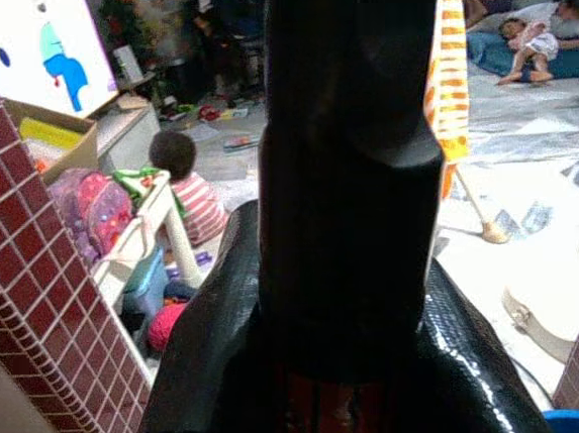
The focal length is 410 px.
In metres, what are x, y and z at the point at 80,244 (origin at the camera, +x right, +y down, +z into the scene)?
(-0.415, 0.056, 0.816)

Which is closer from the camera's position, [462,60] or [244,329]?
[244,329]

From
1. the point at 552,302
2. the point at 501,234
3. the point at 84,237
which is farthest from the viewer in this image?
the point at 501,234

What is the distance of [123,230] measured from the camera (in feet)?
3.012

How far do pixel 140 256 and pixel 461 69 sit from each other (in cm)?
87.5

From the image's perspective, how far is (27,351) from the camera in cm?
55.2

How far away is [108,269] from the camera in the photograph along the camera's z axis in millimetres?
836

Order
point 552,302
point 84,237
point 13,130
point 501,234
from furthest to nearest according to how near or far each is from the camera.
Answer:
1. point 501,234
2. point 552,302
3. point 84,237
4. point 13,130

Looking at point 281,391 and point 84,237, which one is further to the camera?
point 84,237

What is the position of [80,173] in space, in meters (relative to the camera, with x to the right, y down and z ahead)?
(-0.465, -0.097, 0.912)

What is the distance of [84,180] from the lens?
2.928 feet

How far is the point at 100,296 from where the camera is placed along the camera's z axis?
73.3 cm

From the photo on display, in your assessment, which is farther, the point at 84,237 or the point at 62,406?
the point at 84,237

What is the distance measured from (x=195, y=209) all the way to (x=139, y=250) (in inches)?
20.14

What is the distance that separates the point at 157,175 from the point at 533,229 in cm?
119.6

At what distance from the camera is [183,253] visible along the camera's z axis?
1.249m

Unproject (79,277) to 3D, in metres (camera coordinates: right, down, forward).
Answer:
(-0.344, 0.099, 0.673)

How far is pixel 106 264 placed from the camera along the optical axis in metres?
0.831

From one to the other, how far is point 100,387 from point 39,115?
76.4 centimetres

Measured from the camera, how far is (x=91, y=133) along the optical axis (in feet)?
3.438

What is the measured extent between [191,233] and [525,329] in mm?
1072

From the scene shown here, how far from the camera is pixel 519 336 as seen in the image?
1025 millimetres

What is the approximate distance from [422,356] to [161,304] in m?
1.256
